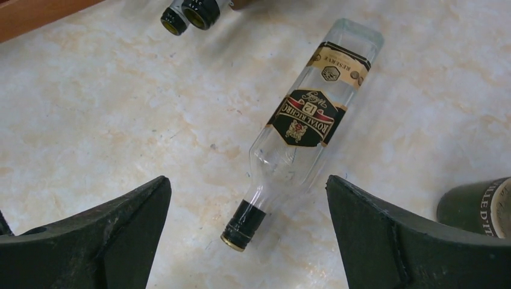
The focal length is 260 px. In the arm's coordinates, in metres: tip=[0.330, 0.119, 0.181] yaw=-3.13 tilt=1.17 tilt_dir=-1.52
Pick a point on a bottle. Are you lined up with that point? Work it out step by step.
Bottle: at (286, 153)
Where the gripper would land, going straight down: (260, 202)
Error right in the image ≈ 0.027 m
Error up in the image ≈ 0.044 m
Image right, in the arm's axes = (cos(yaw), sin(yaw)) = (cos(-3.13), sin(-3.13)) = (-1.000, -0.012)
Image up, in the arm's axes = (-sin(yaw), cos(yaw)) = (0.012, -1.000)
Move = error right × image right + error up × image up = 0.027 × (-1.000, -0.012) + 0.044 × (0.012, -1.000) = (-0.026, -0.044) m
Goal = tip + move = (0.330, 0.119) + (-0.026, -0.044) = (0.304, 0.075) m
Length of the move = √((-0.026)² + (-0.044)²) = 0.051 m
Lined up (within 0.02 m)? 0.051 ≥ 0.02, so no
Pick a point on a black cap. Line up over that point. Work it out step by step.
Black cap: at (199, 14)
Where the gripper would land, going straight down: (260, 202)
Error right in the image ≈ -0.039 m
Error up in the image ≈ 0.131 m
Image right, in the arm's axes = (cos(yaw), sin(yaw)) = (cos(-3.13), sin(-3.13)) = (-1.000, -0.012)
Image up, in the arm's axes = (-sin(yaw), cos(yaw)) = (0.012, -1.000)
Move = error right × image right + error up × image up = -0.039 × (-1.000, -0.012) + 0.131 × (0.012, -1.000) = (0.041, -0.131) m
Goal = tip + move = (0.330, 0.119) + (0.041, -0.131) = (0.371, -0.012) m
Length of the move = √(0.041² + (-0.131)²) = 0.137 m
Lined up already (within 0.02 m)? 0.137 ≥ 0.02, so no
